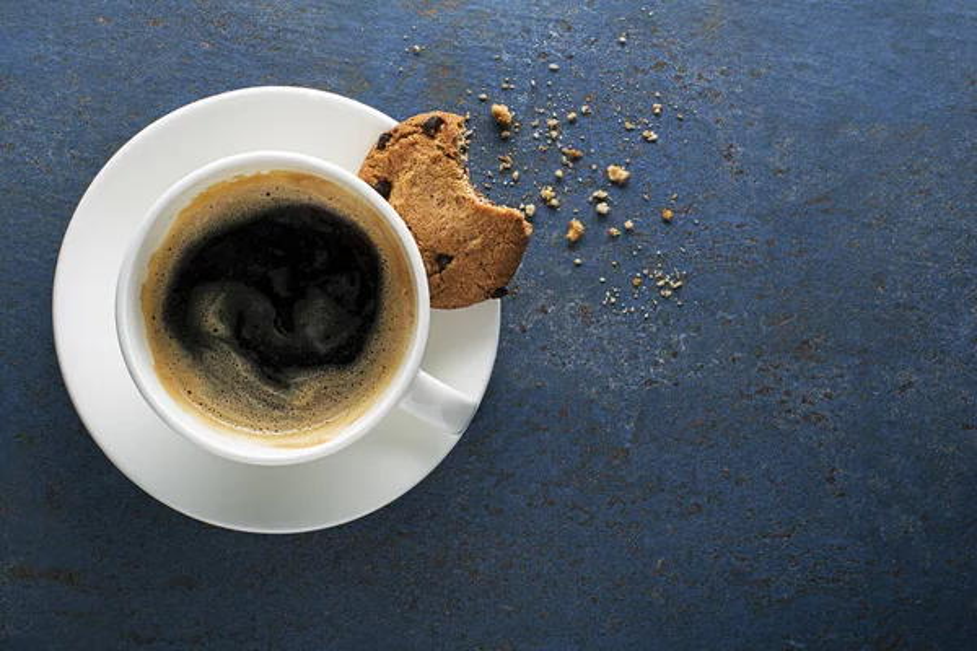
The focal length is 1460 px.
Measured along its longest side, the cookie at x=446, y=210 is about 7 cm.
The physical width of the white coffee cup at x=204, y=428 comes out to 10 cm.
The real width of the white saucer at x=119, y=394 is roughly 15 cm.
